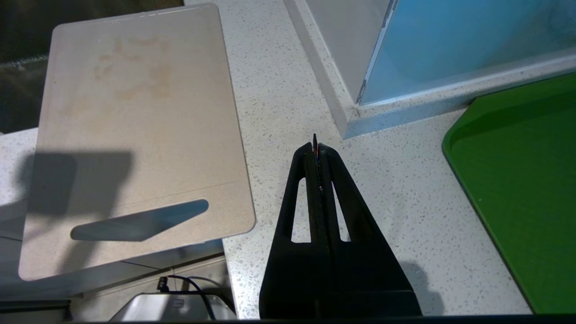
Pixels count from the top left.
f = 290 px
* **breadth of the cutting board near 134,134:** 24.4 cm.
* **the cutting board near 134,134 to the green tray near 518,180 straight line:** 47.1 cm.
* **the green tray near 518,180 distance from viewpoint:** 34.2 cm.
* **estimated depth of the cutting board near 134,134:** 35.5 cm.
